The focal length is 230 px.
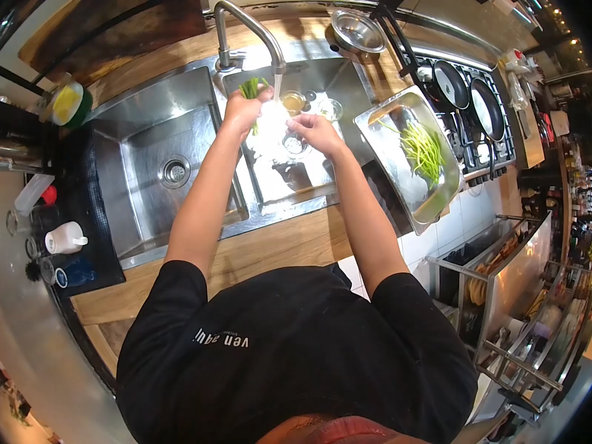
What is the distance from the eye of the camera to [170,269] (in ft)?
1.017

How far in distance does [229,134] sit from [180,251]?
0.210 m

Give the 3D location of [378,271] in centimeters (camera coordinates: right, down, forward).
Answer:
(14.2, 8.4, 36.9)

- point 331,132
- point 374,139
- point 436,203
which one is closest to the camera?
point 331,132

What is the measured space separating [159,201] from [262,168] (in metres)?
0.339

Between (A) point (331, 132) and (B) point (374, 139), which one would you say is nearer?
(A) point (331, 132)

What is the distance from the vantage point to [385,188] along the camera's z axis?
0.540 meters

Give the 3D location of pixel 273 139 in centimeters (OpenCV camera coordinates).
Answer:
(-6.7, -25.3, 66.7)

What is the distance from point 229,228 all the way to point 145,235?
14.23 inches

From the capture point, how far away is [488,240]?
67.60 inches

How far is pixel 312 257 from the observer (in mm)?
520

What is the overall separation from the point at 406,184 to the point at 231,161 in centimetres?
44.3

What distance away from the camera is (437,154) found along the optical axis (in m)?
0.533

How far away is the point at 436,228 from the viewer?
1600 millimetres

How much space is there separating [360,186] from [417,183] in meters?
0.268

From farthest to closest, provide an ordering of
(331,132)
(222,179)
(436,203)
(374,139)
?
(436,203) → (374,139) → (331,132) → (222,179)

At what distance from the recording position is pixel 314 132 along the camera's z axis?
0.424 meters

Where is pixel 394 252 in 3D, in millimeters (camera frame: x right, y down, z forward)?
(175, 53, 377)

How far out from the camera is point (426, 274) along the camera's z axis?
1.575 meters

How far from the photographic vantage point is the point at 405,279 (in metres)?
0.338

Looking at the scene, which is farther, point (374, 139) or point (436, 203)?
point (436, 203)

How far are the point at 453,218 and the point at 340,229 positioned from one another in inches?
65.09
